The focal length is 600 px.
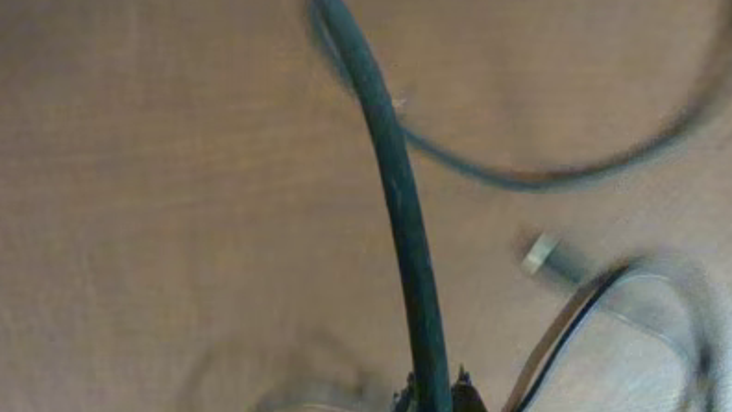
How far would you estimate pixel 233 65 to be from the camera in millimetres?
228

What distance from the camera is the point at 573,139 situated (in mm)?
234

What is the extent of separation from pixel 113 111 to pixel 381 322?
0.121 m

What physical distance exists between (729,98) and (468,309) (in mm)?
145

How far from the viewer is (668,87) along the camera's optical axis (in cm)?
23.8

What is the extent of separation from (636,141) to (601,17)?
0.175ft

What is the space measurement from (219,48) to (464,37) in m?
0.092

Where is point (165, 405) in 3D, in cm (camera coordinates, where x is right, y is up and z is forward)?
(-6.9, -7.0, 22.2)

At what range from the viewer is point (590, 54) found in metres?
0.236

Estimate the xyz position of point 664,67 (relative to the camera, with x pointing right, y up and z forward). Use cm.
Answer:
(12.6, 5.9, 23.8)

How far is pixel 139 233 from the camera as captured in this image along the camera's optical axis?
22.4 cm

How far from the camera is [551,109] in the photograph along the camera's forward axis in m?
0.234

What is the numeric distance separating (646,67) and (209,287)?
193mm

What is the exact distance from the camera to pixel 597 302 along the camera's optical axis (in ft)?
0.762

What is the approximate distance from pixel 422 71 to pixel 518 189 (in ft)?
0.195

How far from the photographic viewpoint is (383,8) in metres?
0.232

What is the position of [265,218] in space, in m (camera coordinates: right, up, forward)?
(-0.036, -0.005, 0.226)

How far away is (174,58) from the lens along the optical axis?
227 mm
